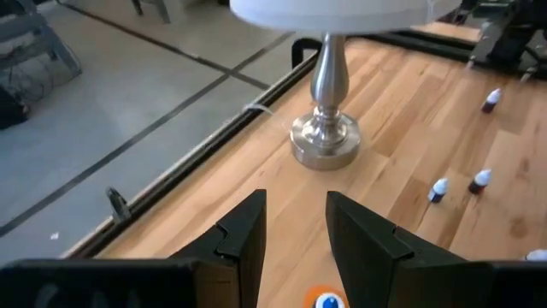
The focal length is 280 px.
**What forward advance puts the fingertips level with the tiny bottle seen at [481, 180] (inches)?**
around 11.1 in

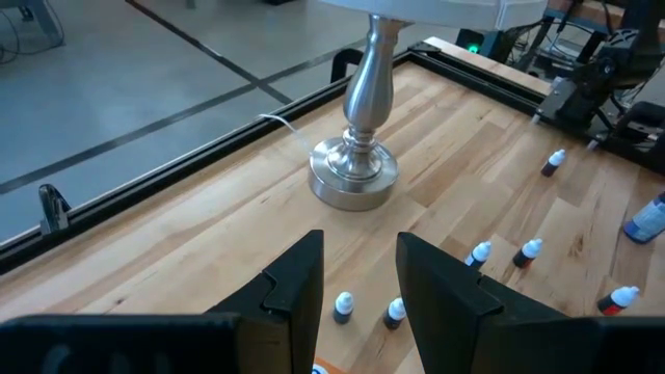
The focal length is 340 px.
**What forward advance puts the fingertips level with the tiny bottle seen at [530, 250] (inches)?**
around 10.4 in

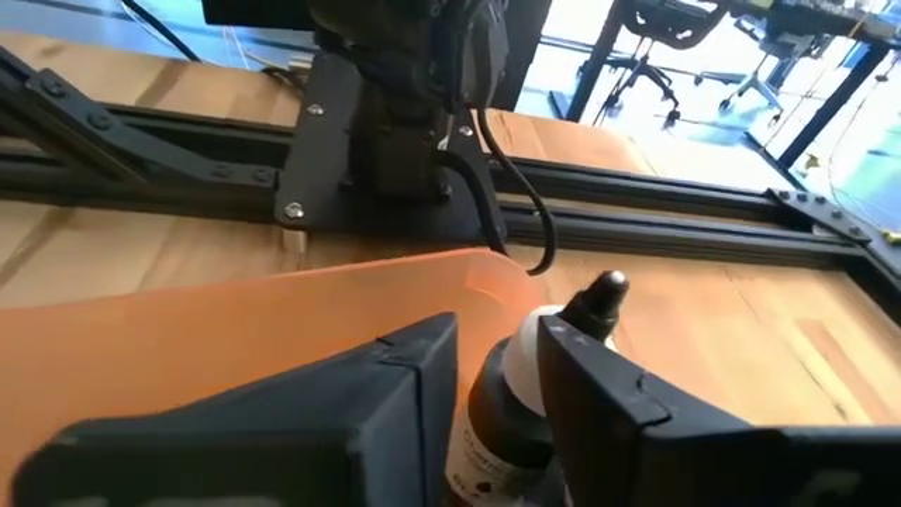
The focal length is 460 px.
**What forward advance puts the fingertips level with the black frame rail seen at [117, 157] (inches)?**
around 4.7 in

